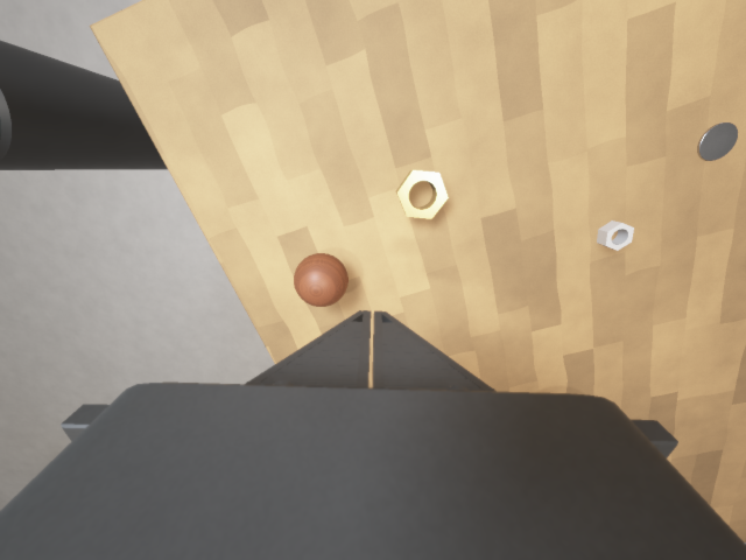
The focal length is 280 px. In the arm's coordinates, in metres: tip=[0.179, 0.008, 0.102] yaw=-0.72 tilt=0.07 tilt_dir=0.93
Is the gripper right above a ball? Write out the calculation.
Ball: pixel (321, 280)
Going straight down, the gripper lands at: (375, 239)
Offset right in the picture ≈ -0.038 m
Offset up in the picture ≈ -0.022 m
Picture right, in the arm's axes = (cos(yaw), sin(yaw)) = (cos(-0.72), sin(-0.72)) = (0.752, -0.659)
Picture up, in the arm's axes = (-sin(yaw), cos(yaw)) = (0.659, 0.752)
Move = offset right × picture right + offset up × picture up = -0.038 × (0.752, -0.659) + (-0.022) × (0.659, 0.752) = (-0.043, 0.008) m
New position = tip + move = (0.179, 0.008) + (-0.043, 0.008) = (0.136, 0.016) m
Length of the move = √((-0.043)² + 0.008²) = 0.044 m
Lined up (within 0.02 m)? 0.044 ≥ 0.02, so no
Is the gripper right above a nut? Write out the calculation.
Nut: pixel (435, 198)
Going straight down, the gripper lands at: (375, 239)
Offset right in the picture ≈ 0.043 m
Offset up in the picture ≈ 0.035 m
Picture right, in the arm's axes = (cos(yaw), sin(yaw)) = (cos(-0.72), sin(-0.72)) = (0.752, -0.659)
Picture up, in the arm's axes = (-sin(yaw), cos(yaw)) = (0.659, 0.752)
Move = offset right × picture right + offset up × picture up = 0.043 × (0.752, -0.659) + 0.035 × (0.659, 0.752) = (0.055, -0.002) m
New position = tip + move = (0.179, 0.008) + (0.055, -0.002) = (0.234, 0.006) m
Length of the move = √(0.055² + (-0.002)²) = 0.055 m
Lined up (within 0.02 m)? 0.055 ≥ 0.02, so no
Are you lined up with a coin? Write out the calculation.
Coin: pixel (717, 141)
Going straight down, the gripper lands at: (375, 239)
Offset right in the picture ≈ 0.240 m
Offset up in the picture ≈ 0.079 m
Picture right, in the arm's axes = (cos(yaw), sin(yaw)) = (cos(-0.72), sin(-0.72)) = (0.752, -0.659)
Picture up, in the arm's axes = (-sin(yaw), cos(yaw)) = (0.659, 0.752)
Move = offset right × picture right + offset up × picture up = 0.240 × (0.752, -0.659) + 0.079 × (0.659, 0.752) = (0.233, -0.099) m
New position = tip + move = (0.179, 0.008) + (0.233, -0.099) = (0.412, -0.091) m
Length of the move = √(0.233² + (-0.099)²) = 0.253 m
Lined up (within 0.02 m)? 0.253 ≥ 0.02, so no
